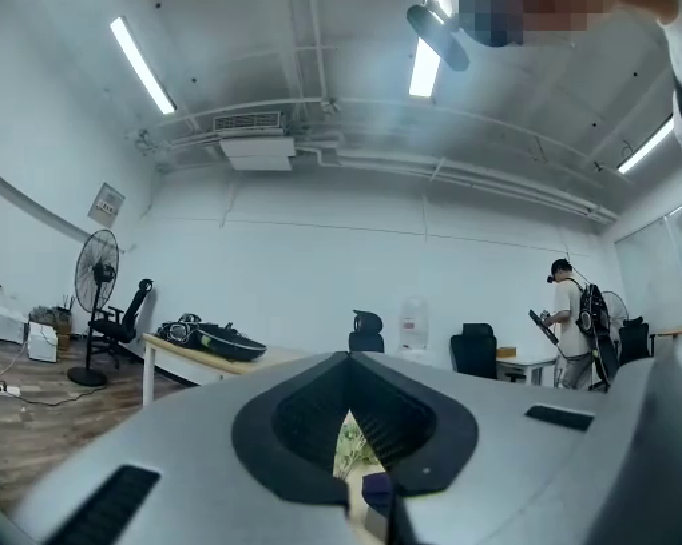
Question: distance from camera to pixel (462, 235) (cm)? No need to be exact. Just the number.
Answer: 227

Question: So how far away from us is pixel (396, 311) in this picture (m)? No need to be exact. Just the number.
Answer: 2.12

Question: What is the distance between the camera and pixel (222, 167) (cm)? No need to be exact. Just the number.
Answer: 279

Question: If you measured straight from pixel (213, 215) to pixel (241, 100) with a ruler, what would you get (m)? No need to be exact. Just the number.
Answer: 1.63

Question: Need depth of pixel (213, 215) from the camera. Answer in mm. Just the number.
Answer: 2578

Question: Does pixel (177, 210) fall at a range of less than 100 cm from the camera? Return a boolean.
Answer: False

